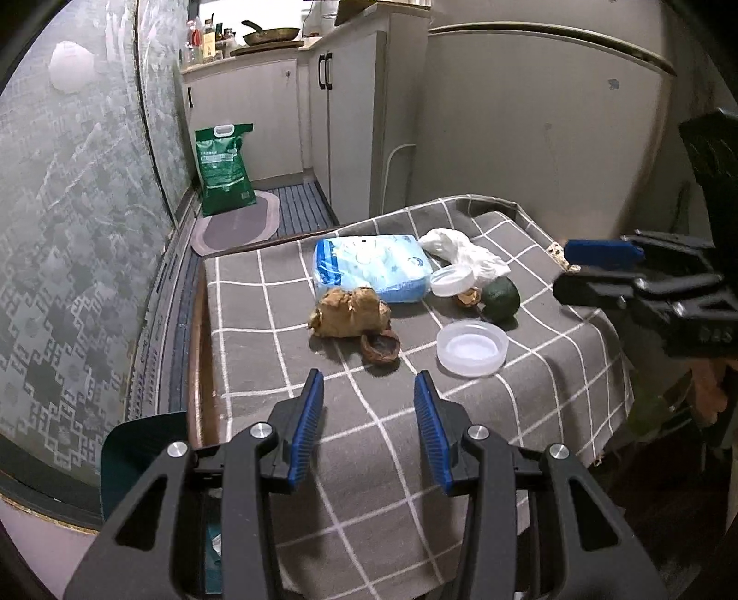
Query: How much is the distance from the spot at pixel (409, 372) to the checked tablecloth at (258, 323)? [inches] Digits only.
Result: 3.7
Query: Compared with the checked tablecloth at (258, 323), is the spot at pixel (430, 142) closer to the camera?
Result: No.
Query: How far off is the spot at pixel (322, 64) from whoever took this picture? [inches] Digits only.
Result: 26.0
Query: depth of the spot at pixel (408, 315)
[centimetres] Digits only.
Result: 18.1
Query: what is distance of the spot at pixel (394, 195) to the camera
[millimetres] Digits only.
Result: 573
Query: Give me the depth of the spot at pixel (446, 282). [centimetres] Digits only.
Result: 17.7
